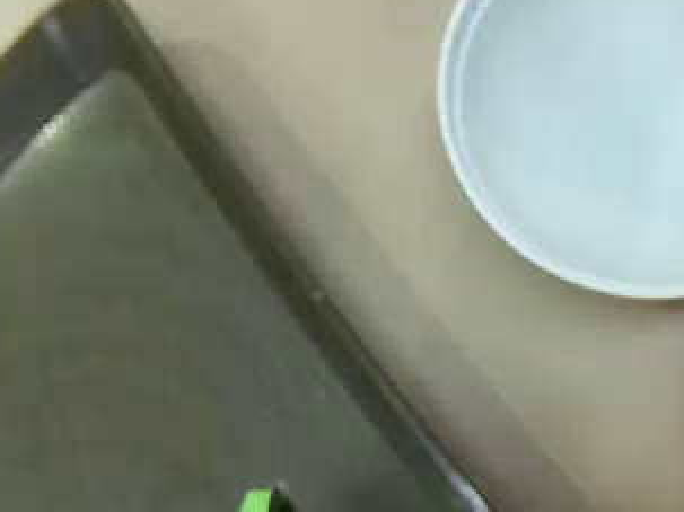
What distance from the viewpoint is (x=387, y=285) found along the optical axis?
0.833 ft

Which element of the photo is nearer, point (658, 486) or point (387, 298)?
point (658, 486)

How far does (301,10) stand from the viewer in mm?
276

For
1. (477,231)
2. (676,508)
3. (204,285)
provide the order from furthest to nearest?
(204,285) → (477,231) → (676,508)

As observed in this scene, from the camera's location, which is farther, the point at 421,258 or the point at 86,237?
the point at 86,237

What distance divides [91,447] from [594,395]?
172 mm

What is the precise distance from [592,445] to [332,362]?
0.083m

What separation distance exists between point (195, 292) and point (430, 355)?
82 millimetres

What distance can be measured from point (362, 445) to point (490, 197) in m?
0.091

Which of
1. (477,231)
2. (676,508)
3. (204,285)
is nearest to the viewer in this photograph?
(676,508)

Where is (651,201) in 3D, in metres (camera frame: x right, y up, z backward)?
(0.091, 0.015, -0.230)

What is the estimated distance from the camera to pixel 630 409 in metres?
0.226

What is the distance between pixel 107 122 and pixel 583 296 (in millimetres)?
180

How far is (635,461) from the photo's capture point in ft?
0.732

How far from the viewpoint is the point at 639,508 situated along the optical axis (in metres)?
0.221

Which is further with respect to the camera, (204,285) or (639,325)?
(204,285)

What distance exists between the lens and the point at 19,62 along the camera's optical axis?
288 millimetres

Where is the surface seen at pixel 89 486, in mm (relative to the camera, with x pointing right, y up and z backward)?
(-92, -83, -278)

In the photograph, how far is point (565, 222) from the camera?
0.744 feet

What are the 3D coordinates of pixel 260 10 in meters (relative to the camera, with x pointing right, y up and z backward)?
(-0.030, 0.086, -0.281)

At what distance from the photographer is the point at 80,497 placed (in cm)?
27.9

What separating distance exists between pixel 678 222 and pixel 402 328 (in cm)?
8.9

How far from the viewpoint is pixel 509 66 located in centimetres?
22.4
